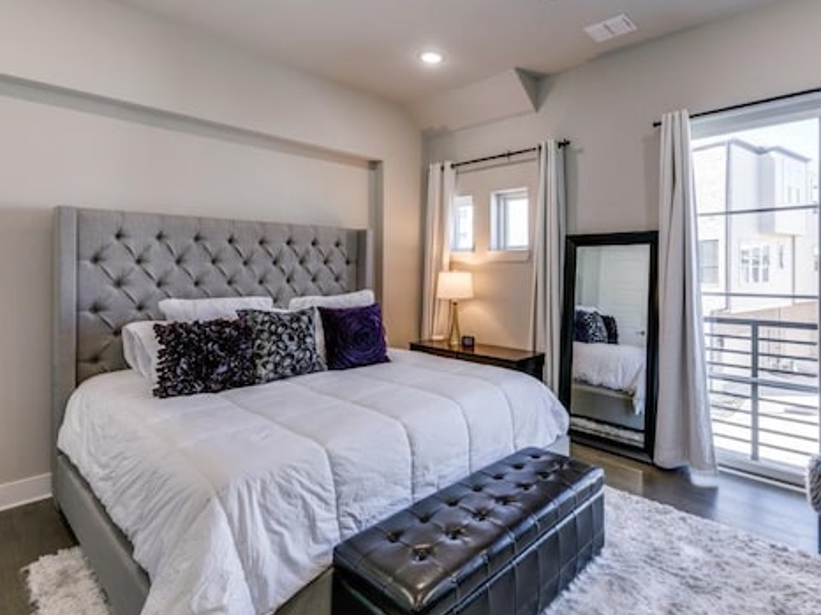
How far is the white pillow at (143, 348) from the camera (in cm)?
263.2
